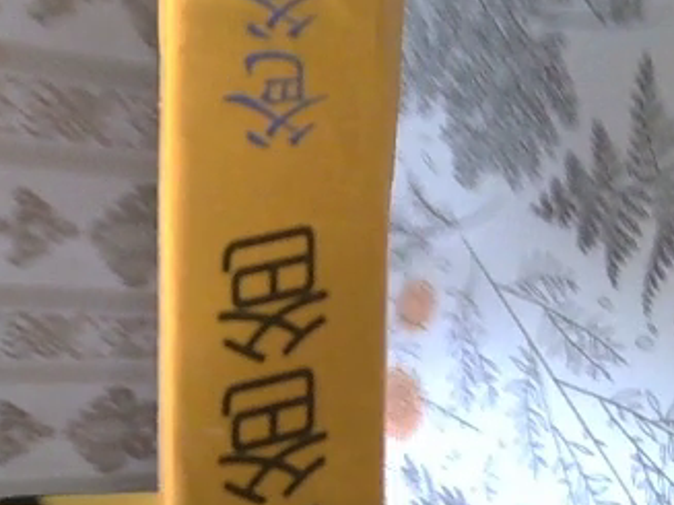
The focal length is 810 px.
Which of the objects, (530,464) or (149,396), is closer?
(530,464)

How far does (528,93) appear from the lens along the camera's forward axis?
268 millimetres

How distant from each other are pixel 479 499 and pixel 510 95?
0.134m

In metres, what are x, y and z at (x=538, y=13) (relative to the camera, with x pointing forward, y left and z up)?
(0.267, -0.062, 0.073)

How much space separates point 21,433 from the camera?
20.00 inches

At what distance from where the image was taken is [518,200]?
0.268 meters

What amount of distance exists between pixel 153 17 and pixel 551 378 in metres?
0.334

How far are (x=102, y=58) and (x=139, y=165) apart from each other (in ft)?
0.219

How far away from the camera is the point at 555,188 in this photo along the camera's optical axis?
0.836 feet

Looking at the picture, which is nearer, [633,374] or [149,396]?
[633,374]

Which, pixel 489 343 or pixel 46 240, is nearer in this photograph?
pixel 489 343

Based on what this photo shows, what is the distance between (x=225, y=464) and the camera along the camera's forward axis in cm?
4.7

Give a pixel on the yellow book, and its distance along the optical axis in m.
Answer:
(279, 161), 0.051 m

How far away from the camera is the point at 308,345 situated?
1.97 inches

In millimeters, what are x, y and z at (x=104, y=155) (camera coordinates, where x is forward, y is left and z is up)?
(484, 141, 58)

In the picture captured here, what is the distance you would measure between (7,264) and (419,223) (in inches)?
11.13

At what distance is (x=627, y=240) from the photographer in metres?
0.232

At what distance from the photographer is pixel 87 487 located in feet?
1.788
